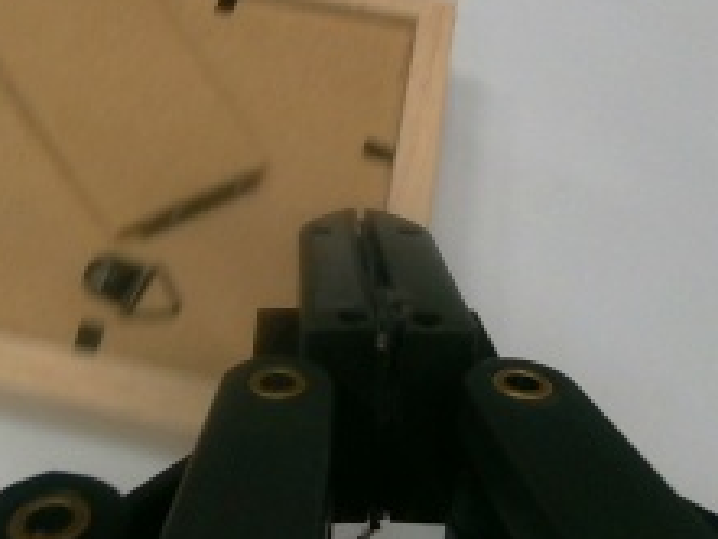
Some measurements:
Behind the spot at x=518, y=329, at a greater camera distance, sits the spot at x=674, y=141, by 35 millimeters.
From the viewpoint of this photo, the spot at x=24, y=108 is 147 millimeters away.
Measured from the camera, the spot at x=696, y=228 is 192 millimeters away.
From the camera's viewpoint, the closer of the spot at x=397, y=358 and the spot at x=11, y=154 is the spot at x=397, y=358.
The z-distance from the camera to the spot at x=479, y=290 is 174 millimeters.
